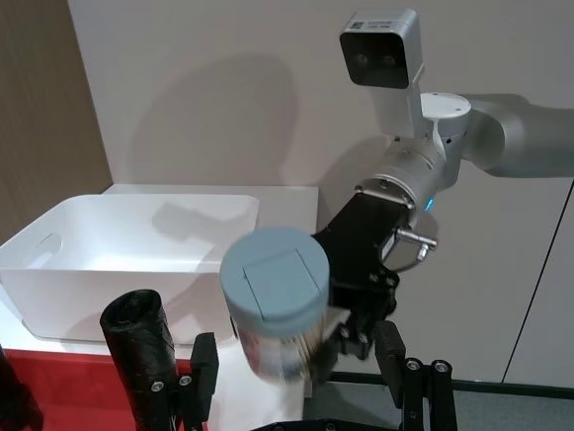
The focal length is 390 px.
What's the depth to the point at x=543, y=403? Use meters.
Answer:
1.084 m
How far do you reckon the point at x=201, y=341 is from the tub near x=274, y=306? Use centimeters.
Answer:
3.8 cm
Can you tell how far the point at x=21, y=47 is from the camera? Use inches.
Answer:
25.0 in
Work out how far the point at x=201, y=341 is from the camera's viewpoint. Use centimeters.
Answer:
17.4 cm
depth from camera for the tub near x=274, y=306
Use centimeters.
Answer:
16.6 cm
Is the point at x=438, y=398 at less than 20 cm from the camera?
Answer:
yes
